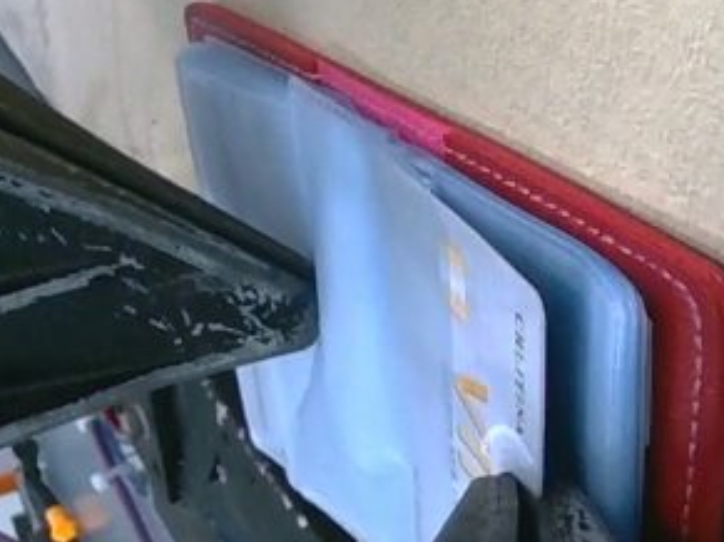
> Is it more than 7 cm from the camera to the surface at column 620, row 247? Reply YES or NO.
YES.
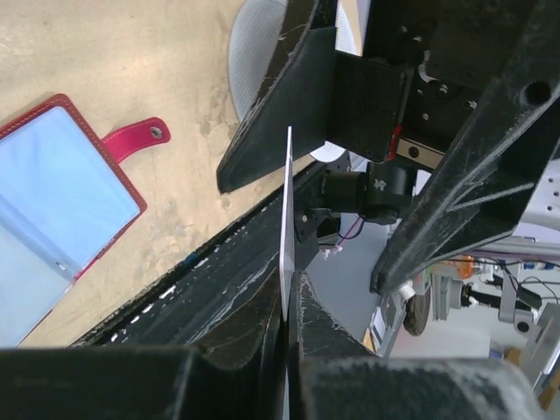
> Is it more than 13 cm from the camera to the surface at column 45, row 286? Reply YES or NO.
YES.
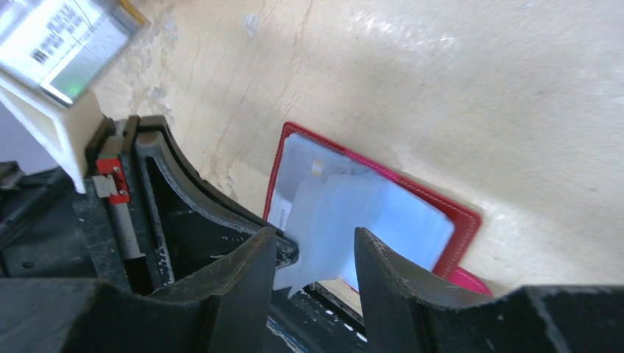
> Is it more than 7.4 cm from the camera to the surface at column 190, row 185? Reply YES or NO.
YES.
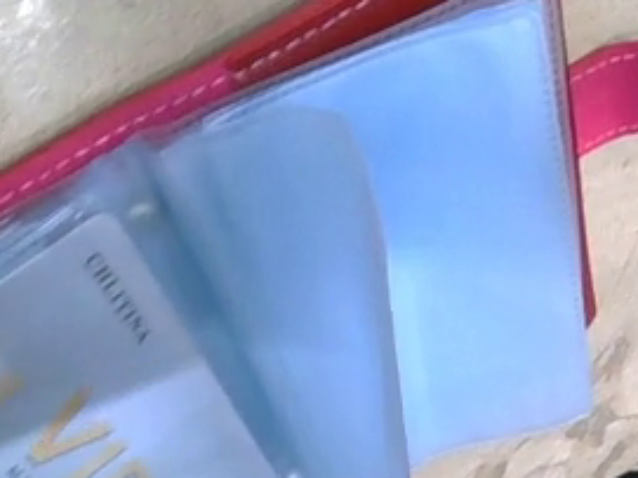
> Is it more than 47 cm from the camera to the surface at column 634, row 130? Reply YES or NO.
NO.
